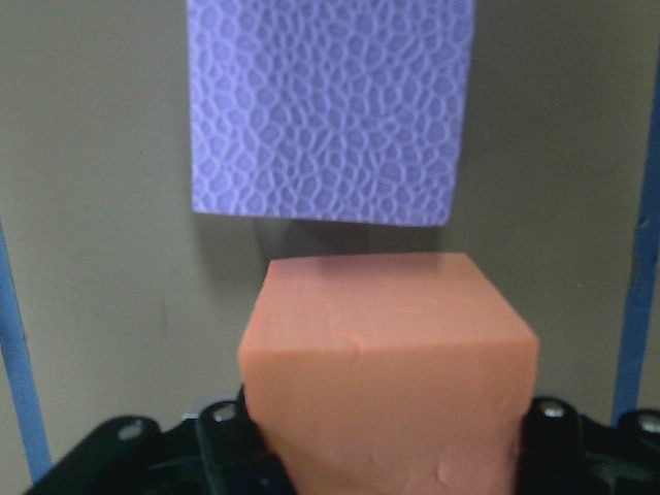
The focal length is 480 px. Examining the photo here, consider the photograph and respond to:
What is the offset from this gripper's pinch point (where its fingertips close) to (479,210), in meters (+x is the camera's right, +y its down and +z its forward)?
(0.040, -0.051, 0.017)

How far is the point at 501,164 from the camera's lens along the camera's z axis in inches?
6.73

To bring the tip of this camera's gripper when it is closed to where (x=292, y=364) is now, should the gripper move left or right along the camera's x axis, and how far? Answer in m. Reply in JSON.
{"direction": "left", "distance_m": 0.021}

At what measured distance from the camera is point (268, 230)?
17.5cm

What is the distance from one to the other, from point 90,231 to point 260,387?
0.344 feet

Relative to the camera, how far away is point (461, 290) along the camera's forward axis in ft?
0.43

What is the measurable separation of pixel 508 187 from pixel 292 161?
0.10 meters

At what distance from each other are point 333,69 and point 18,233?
0.14 meters

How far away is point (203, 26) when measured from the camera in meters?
0.10

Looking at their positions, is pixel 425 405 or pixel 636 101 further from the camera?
pixel 636 101

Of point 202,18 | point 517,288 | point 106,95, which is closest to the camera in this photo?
point 202,18

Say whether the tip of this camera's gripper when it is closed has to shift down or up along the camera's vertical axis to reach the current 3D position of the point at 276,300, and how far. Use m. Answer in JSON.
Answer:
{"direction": "up", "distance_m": 0.024}

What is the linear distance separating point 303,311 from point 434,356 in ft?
0.11

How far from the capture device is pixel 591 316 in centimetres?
18.8

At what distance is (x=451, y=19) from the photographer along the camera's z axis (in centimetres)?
9.9

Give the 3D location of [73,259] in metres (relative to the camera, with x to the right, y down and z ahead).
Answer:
(-0.096, 0.005, 0.174)

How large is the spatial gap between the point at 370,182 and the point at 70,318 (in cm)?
13.7

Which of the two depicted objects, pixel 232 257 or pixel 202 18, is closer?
pixel 202 18

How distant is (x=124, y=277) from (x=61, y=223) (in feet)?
0.09

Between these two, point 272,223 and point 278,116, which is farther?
point 272,223

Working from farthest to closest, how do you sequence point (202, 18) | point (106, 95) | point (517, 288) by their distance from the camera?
point (517, 288), point (106, 95), point (202, 18)

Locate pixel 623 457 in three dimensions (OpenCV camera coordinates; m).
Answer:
(0.054, 0.040, 0.091)

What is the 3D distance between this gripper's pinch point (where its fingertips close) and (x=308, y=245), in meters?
0.05

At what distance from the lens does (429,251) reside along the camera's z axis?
0.18 meters

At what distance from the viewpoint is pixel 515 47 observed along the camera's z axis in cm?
16.0

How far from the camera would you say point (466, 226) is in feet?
0.58

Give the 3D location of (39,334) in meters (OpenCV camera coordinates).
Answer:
(-0.113, 0.034, 0.182)
